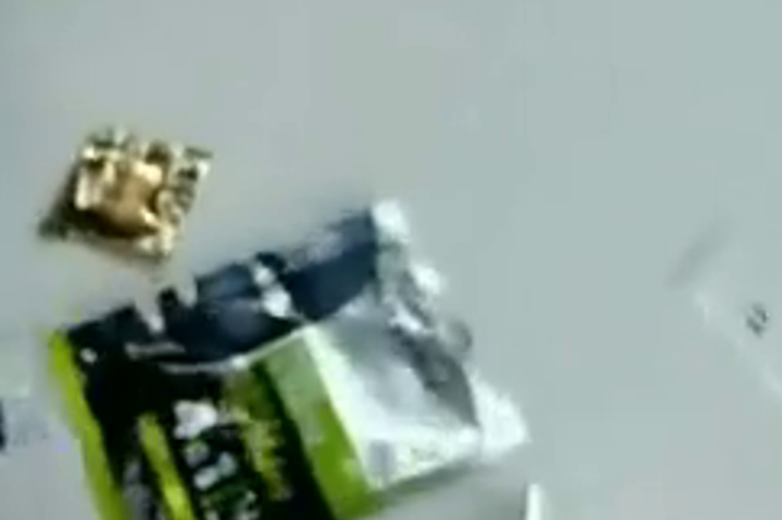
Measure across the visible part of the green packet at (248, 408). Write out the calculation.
True size ≈ 15.5 cm
Edges: (89, 478), (453, 318)
Apparent size = sqrt((453 - 89)^2 + (478 - 318)^2) = 398 px
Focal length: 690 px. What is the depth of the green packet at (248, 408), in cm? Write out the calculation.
Depth = focal length * true size / apparent size = 690 * 15.5 / 398 = 26.9 cm
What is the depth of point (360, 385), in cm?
26.1
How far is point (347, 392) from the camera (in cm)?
26.0
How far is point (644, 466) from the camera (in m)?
0.251
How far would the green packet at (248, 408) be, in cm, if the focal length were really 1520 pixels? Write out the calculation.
Depth = focal length * true size / apparent size = 1520 * 15.5 / 398 = 59.2 cm
